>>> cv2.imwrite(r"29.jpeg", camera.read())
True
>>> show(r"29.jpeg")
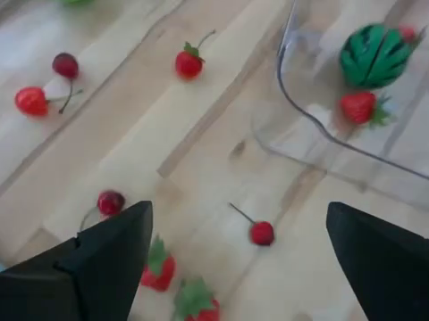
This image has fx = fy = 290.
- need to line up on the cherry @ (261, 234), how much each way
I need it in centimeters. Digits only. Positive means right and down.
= [+3.1, +8.9]
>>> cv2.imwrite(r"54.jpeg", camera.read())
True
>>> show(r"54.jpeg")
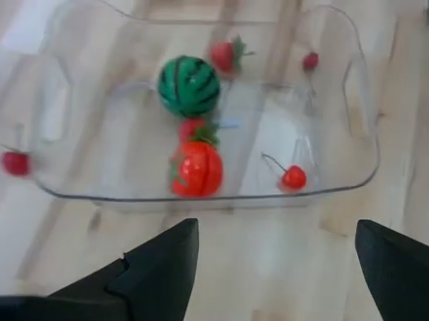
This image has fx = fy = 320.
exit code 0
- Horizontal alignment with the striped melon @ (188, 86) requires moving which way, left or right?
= left
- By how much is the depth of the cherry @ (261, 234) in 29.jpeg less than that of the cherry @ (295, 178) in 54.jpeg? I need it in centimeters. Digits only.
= 6.5
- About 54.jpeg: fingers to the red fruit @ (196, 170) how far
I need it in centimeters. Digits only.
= 17.8
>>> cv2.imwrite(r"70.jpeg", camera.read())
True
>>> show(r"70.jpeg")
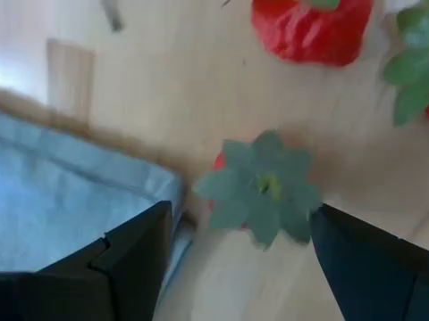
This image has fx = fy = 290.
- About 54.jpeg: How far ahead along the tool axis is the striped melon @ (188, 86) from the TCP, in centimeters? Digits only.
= 20.8
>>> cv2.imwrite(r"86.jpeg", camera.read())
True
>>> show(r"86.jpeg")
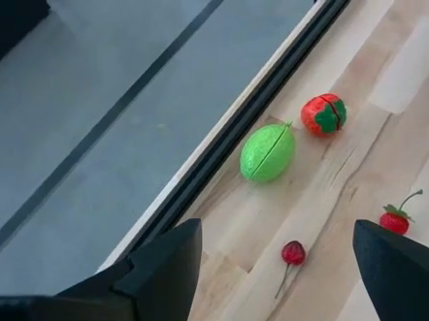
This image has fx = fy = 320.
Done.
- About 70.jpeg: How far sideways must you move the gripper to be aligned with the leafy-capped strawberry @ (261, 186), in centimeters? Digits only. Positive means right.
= +0.5
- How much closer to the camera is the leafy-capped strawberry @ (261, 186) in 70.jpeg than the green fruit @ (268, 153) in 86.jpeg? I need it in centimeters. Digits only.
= 21.8
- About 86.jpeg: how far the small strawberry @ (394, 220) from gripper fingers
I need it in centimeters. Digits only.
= 21.0
